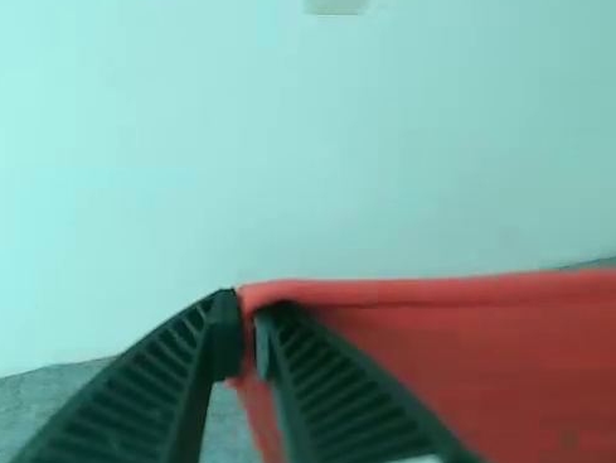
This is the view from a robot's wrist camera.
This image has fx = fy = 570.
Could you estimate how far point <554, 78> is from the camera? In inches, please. 23.8 inches
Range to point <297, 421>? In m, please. 0.092 meters
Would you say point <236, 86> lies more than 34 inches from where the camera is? Nope
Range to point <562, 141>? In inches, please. 25.5 inches
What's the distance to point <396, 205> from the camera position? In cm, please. 62.1 centimeters
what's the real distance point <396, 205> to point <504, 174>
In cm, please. 12.9 centimeters
